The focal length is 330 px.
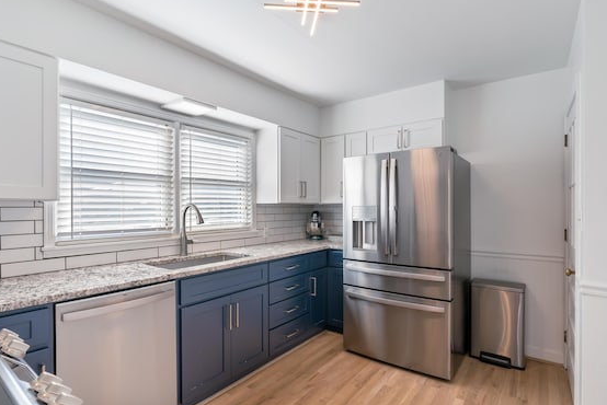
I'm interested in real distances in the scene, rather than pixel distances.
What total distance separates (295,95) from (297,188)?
1.02 m

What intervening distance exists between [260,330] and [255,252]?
27.0 inches

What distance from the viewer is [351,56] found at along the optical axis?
8.68 feet

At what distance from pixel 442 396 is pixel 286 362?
1.24 metres

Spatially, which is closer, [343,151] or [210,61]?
[210,61]

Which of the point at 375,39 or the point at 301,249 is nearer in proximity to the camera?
the point at 375,39

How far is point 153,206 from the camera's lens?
269cm

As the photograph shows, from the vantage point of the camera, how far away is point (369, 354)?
2867mm

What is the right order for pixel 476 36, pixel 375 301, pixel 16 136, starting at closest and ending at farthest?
pixel 16 136 < pixel 476 36 < pixel 375 301

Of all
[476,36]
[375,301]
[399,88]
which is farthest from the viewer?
[399,88]

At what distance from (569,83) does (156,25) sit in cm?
319

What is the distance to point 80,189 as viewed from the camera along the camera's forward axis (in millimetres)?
2259

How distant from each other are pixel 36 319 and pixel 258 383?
61.9 inches

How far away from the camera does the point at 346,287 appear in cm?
303

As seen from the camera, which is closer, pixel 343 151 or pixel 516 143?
pixel 516 143

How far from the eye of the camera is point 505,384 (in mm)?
2469

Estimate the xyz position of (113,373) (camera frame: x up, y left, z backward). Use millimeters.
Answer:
(-925, 1025, -1731)

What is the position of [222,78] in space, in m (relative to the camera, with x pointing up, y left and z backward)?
(1.05, 0.68, -2.80)

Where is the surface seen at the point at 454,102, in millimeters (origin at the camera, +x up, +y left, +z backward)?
(1000, -1507, -3320)

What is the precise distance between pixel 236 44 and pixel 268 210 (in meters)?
1.82

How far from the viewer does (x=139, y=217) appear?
2584 mm

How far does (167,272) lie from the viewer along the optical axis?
2037 millimetres

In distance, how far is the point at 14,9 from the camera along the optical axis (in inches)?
67.4
